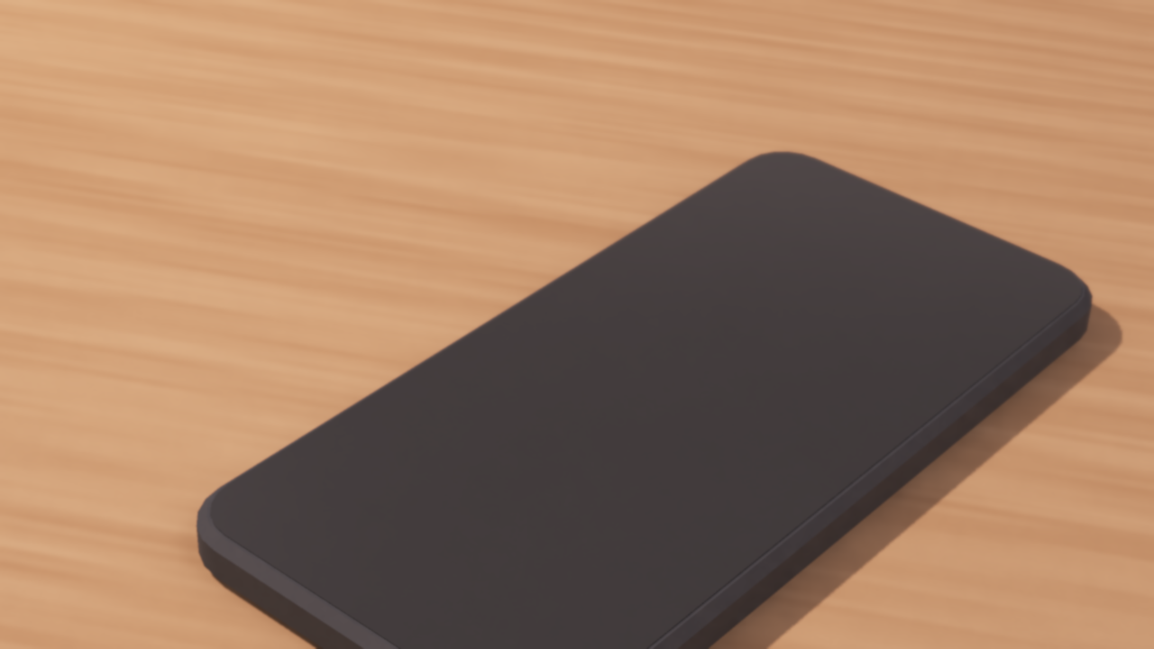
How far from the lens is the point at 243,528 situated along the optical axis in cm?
31.9

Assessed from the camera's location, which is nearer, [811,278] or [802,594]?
[802,594]

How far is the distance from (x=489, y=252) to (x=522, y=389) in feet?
0.17

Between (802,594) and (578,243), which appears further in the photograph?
(578,243)

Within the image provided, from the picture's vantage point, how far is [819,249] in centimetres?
38.2

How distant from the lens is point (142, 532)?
0.33 metres

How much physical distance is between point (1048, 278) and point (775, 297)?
0.152 ft

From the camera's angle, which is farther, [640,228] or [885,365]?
[640,228]

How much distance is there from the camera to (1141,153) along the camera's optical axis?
16.85 inches

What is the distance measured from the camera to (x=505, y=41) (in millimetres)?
457

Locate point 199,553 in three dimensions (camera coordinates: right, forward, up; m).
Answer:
(-0.054, 0.323, -0.032)

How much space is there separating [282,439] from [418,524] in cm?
3.8

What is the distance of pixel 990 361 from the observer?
0.36m

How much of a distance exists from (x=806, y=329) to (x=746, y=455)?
3.5 cm

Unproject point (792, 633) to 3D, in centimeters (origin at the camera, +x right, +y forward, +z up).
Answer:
(3.0, 31.7, -4.3)

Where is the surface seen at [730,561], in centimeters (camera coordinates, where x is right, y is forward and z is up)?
(2.1, 31.6, -3.3)

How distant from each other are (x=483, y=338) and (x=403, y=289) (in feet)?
0.10

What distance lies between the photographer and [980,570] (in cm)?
32.9

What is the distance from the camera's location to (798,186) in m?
0.40

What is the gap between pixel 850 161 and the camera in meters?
0.42

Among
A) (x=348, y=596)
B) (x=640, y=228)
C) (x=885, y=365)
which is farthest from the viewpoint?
(x=640, y=228)

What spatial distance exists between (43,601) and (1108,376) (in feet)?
0.56

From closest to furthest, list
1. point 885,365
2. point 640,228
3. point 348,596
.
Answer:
point 348,596 → point 885,365 → point 640,228
